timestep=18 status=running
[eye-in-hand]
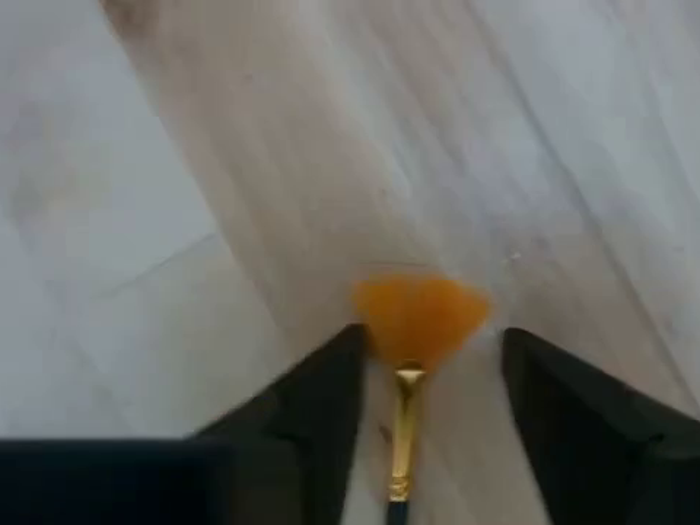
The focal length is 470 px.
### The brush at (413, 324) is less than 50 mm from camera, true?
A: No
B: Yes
A

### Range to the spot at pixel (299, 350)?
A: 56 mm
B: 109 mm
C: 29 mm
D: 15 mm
B

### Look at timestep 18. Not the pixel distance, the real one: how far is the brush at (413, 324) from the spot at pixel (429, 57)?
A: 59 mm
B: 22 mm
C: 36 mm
A

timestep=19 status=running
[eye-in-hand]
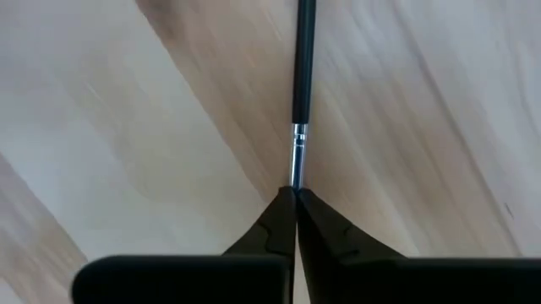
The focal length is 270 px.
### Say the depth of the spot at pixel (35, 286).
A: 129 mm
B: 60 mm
A

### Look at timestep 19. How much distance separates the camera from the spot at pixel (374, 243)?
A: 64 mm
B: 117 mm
A

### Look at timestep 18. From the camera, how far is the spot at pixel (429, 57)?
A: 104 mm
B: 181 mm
A

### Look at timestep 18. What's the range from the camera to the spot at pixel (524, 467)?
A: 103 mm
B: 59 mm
A

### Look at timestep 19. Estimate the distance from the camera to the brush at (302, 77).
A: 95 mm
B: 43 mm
A

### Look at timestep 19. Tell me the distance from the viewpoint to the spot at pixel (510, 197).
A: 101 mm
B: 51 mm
A

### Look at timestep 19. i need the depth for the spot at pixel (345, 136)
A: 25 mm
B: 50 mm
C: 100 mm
C

